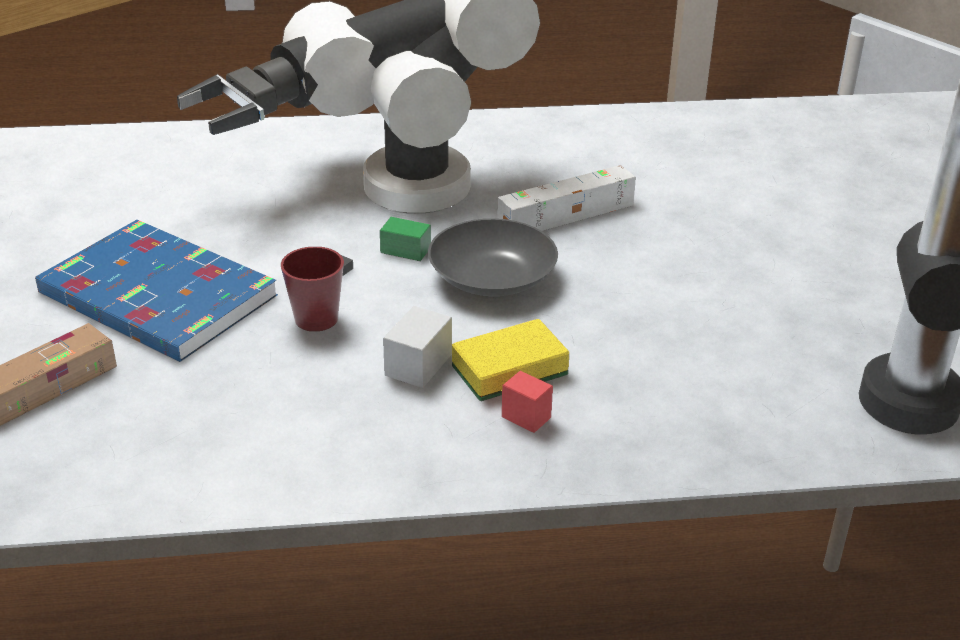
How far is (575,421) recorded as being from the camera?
132.5cm

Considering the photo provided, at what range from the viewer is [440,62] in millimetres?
1579

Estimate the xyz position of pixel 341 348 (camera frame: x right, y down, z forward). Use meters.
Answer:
(-0.154, 0.032, 1.422)

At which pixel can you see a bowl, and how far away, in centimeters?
(492, 256), 157.2 centimeters

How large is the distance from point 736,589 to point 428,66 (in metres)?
1.221

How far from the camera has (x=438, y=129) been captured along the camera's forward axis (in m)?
1.607

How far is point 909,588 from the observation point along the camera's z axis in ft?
7.621

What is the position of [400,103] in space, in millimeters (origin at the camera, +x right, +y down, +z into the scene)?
(-98, -266, 1567)

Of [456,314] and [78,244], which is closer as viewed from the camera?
[456,314]

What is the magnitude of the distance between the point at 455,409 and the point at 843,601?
49.00 inches

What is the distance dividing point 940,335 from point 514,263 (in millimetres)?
516

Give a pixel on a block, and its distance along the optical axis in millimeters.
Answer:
(527, 401), 1291 millimeters

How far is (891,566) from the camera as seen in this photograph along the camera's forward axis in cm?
236.7

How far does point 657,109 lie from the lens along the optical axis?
191.5cm

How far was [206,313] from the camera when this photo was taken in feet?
4.712

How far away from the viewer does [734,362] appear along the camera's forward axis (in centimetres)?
141.1

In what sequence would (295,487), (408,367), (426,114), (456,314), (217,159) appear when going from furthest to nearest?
(217,159), (426,114), (456,314), (408,367), (295,487)

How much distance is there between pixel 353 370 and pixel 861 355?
1.854ft

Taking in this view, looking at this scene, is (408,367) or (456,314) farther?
(456,314)
